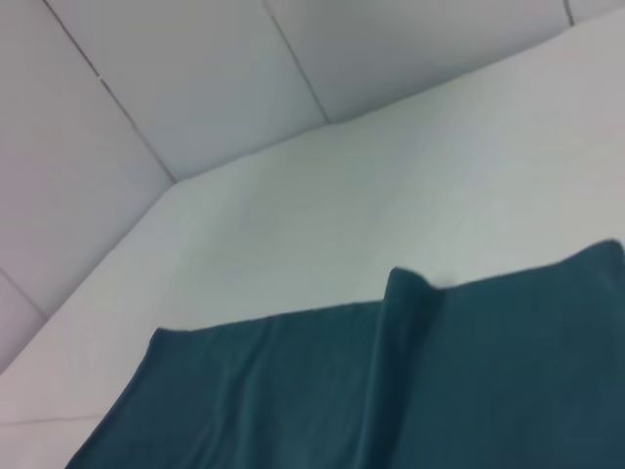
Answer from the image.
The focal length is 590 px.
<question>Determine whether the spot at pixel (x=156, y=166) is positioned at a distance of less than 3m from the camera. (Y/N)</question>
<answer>Y</answer>
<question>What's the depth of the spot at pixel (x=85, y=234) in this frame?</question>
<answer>roughly 1.054m</answer>
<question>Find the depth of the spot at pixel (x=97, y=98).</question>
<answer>roughly 1.111m</answer>
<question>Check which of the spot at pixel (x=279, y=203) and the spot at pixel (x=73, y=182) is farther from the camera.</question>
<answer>the spot at pixel (x=73, y=182)</answer>
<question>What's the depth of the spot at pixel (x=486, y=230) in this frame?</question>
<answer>roughly 0.526m</answer>
